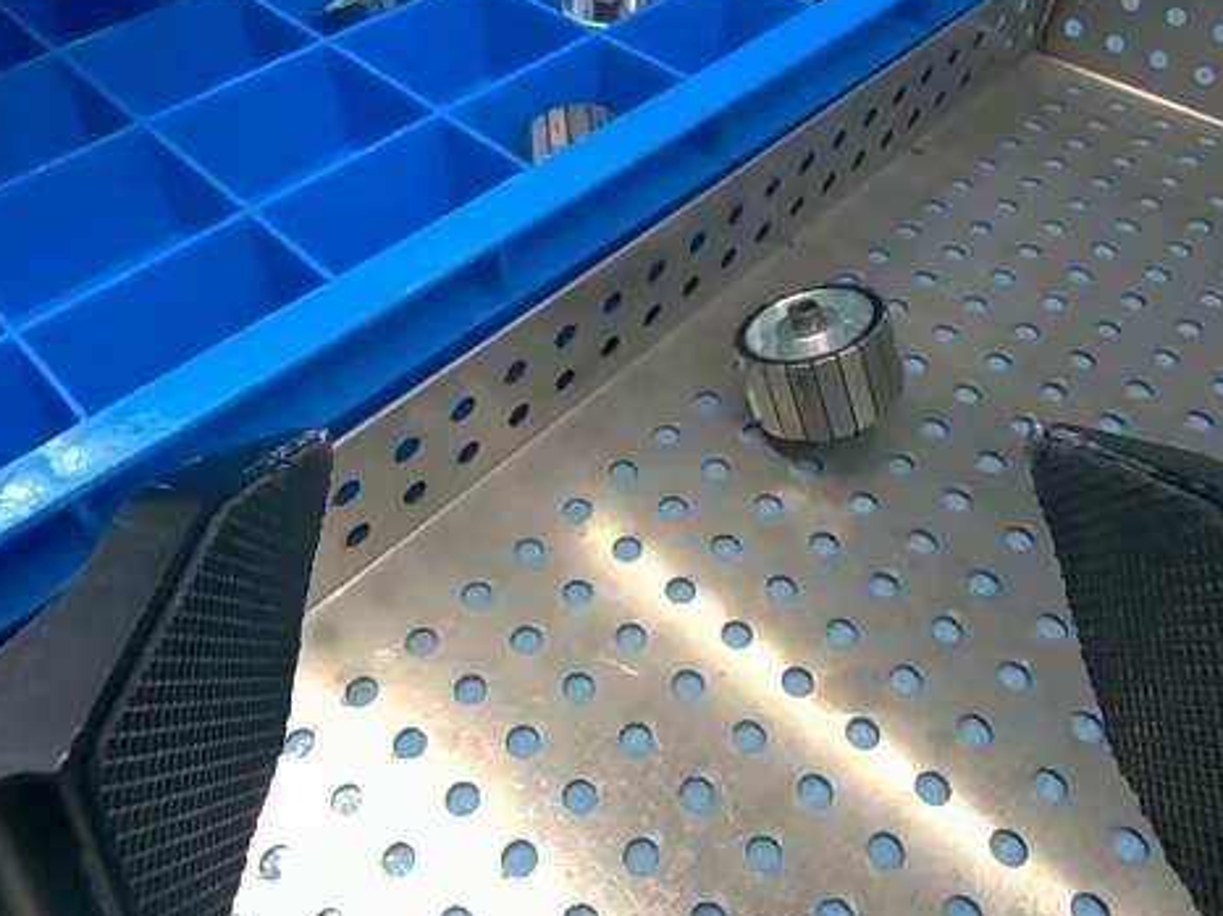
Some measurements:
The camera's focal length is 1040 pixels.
[request] 2 centimetres wide hole, the roller pass or not
[reply] no
